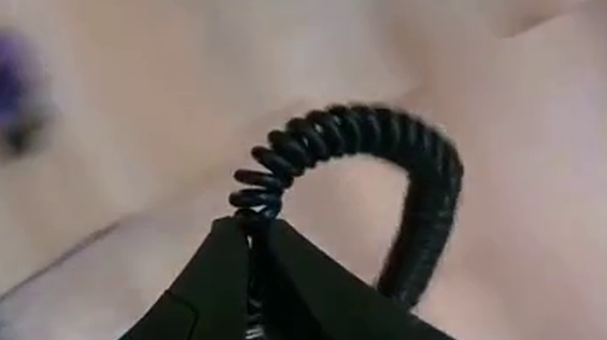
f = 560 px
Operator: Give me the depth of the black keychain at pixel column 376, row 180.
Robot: around 27.0 cm
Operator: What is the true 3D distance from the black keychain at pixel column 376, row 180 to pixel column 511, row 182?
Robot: around 5.6 cm
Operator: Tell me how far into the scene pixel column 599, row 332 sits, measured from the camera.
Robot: around 26.4 cm
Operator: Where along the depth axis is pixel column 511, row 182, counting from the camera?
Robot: around 25.6 cm
